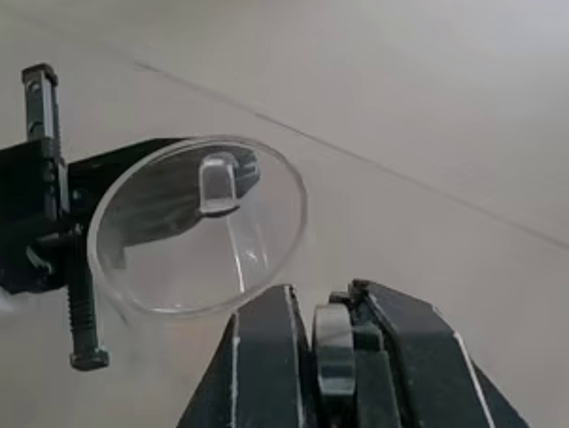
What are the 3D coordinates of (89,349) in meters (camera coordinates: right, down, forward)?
(-0.069, 0.048, 0.261)

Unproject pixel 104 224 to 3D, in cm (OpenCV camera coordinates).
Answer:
(-5.9, 0.3, 24.5)

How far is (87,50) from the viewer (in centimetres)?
49.9

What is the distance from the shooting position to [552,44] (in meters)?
0.41

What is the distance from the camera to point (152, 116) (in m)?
0.44

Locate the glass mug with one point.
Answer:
(201,226)

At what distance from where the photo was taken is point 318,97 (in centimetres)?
42.3

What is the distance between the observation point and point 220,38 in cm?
47.8

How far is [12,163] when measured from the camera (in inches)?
10.14

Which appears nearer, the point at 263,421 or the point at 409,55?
the point at 263,421

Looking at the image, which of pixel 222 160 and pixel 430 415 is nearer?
pixel 430 415

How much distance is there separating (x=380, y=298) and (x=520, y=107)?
325mm

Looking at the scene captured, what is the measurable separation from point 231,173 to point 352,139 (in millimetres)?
159

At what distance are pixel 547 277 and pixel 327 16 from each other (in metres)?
0.23

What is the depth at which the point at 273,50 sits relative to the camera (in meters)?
0.46

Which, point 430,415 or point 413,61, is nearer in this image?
point 430,415

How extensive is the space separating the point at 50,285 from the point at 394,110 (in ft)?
0.69

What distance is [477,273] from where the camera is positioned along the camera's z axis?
0.33m
